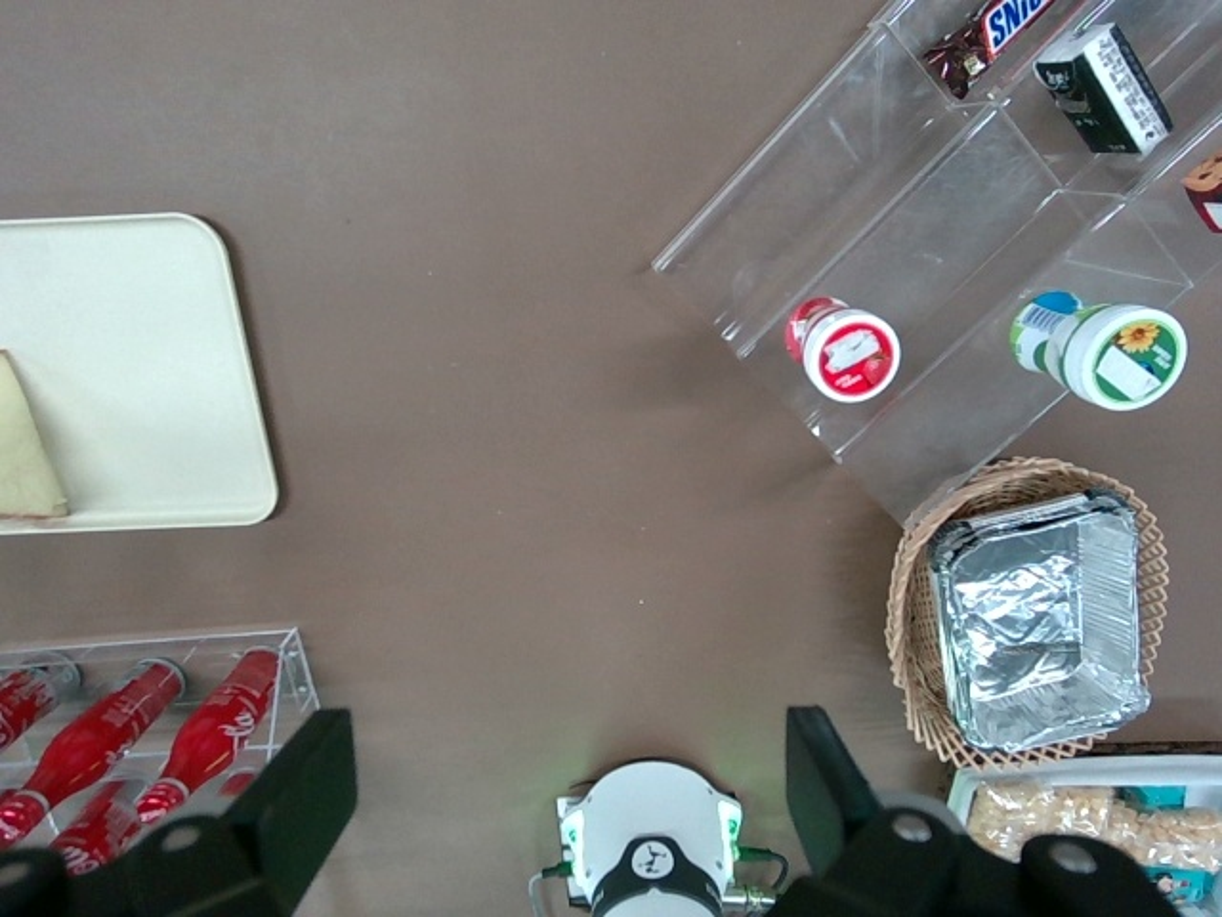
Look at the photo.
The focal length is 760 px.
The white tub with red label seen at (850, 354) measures five centimetres across.
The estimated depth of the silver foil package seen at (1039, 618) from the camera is sixty centimetres.
